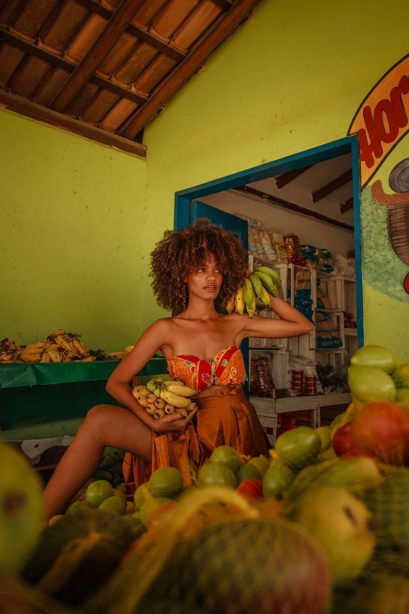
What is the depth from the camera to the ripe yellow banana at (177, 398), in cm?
193.5
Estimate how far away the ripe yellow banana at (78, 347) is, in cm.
319.5
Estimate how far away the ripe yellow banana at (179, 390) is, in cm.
197.4
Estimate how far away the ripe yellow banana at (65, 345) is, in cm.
313.9
